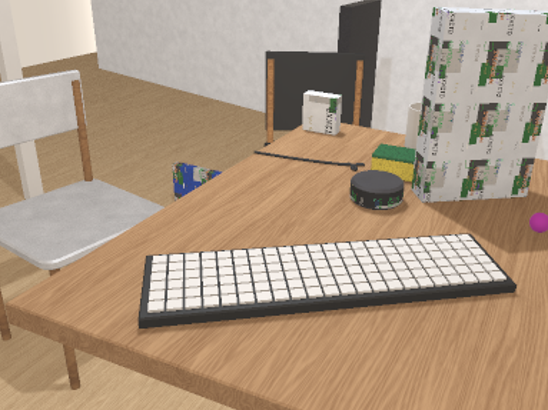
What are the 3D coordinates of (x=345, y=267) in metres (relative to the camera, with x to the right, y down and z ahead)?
(0.088, 0.077, 0.699)

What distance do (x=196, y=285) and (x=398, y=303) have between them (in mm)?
230

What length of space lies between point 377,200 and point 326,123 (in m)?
0.36

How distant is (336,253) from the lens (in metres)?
0.72

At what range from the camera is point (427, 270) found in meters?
0.69

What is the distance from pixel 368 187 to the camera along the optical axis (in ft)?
2.83

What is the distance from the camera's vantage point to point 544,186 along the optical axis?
37.85 inches

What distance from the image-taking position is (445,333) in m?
0.61

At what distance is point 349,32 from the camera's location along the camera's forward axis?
268.9 centimetres

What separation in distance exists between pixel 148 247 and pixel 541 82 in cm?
62.0

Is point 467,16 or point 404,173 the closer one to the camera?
point 467,16

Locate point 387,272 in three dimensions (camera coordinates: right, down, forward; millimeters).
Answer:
(137, 81, 685)

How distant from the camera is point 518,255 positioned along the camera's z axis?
0.75m

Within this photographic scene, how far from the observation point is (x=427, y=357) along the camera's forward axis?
1.876ft
